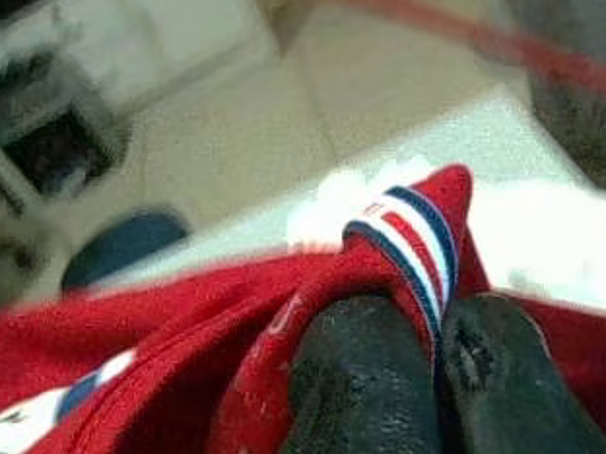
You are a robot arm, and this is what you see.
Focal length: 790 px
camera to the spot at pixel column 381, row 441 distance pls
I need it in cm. 6.2
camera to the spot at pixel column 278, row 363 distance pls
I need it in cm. 8.7
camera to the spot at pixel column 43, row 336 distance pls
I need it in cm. 21.0
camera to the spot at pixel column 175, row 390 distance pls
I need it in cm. 10.0
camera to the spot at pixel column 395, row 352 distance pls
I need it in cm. 7.4
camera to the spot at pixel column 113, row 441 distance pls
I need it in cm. 9.6
